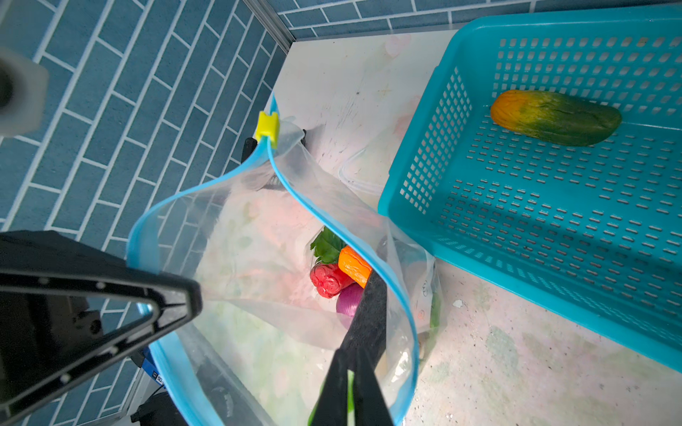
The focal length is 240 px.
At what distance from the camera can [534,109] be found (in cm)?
28.7

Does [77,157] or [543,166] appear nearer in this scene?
[543,166]

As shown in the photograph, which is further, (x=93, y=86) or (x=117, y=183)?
(x=117, y=183)

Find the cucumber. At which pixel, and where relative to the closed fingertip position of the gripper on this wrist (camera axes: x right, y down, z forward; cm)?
[555, 117], offset (24.1, -16.5, 18.2)

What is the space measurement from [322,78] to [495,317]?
0.543m

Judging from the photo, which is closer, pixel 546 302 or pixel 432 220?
pixel 546 302

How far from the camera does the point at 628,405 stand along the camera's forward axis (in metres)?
0.233

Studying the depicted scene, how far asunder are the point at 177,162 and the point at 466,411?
0.689 metres

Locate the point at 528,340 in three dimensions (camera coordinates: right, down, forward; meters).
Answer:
(0.211, 0.127, 0.279)

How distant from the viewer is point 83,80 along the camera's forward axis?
40.9cm

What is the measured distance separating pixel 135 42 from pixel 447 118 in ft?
1.871

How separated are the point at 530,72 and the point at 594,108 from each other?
7.8 centimetres

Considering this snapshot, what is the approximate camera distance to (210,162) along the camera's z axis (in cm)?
61.0

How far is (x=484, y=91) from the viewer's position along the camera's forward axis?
1.122 feet

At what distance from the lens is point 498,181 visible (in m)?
0.329

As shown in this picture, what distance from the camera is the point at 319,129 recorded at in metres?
0.516

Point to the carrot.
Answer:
(353, 266)

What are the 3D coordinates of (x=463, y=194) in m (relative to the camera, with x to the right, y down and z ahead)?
(0.168, -0.039, 0.347)

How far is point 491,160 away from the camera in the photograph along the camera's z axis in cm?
33.9

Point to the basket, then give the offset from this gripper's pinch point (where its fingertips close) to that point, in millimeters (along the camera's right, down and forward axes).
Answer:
[435, 147], offset (121, -145, 229)
